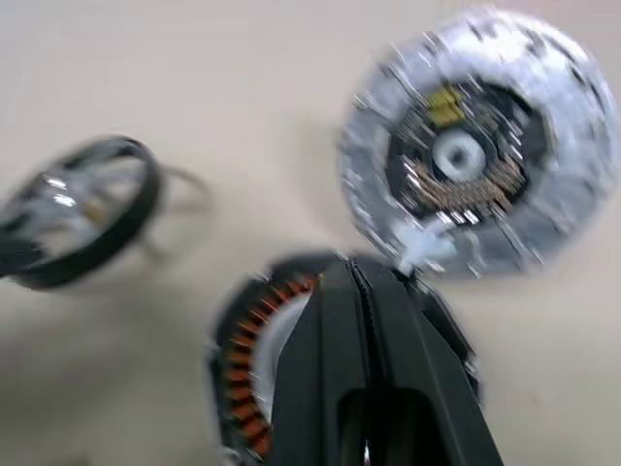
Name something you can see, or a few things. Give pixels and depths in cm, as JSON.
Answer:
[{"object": "housing", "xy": [253, 365], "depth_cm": 13.2}, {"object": "lid", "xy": [476, 146], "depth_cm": 13.6}, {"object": "rotor", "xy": [79, 210], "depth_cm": 16.5}]

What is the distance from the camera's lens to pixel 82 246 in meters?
0.144

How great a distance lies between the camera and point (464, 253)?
0.140 meters

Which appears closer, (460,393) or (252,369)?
(460,393)

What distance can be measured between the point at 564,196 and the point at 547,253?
0.064 feet

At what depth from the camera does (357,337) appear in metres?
0.065

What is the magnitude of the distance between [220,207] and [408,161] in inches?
3.91

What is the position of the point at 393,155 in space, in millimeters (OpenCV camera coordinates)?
(34, -30, 150)

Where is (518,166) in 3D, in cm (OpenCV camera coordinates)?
(7.3, -2.3, 13.1)

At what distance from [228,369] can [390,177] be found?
0.306 feet

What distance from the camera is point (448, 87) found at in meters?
0.136

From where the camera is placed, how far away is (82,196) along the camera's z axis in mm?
168

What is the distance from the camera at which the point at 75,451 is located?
0.133 m

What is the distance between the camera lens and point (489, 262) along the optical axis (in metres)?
0.137

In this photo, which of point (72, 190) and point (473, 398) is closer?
point (473, 398)

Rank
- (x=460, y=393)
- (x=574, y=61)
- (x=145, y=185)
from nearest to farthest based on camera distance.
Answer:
(x=460, y=393) → (x=574, y=61) → (x=145, y=185)

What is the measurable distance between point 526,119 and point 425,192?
4.1 cm

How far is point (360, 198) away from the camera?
156 mm
